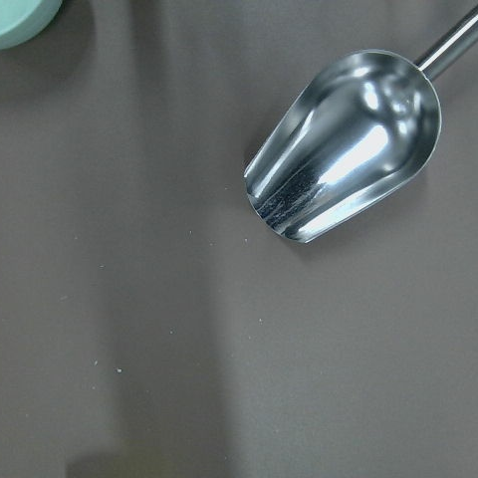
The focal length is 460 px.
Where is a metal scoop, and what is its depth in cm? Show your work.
Pixel: (358, 134)
Edges: (338, 61), (433, 148)
Apparent size = √((433 − 338)² + (148 − 61)²) = 129 px
Physical size ≈ 8.9 cm
Distance from the camera = focal length × physical size / apparent size = 460 × 8.9 / 129 = 31.7 cm
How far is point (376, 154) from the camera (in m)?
0.33
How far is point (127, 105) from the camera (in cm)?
36.1
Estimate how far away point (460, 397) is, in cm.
35.4
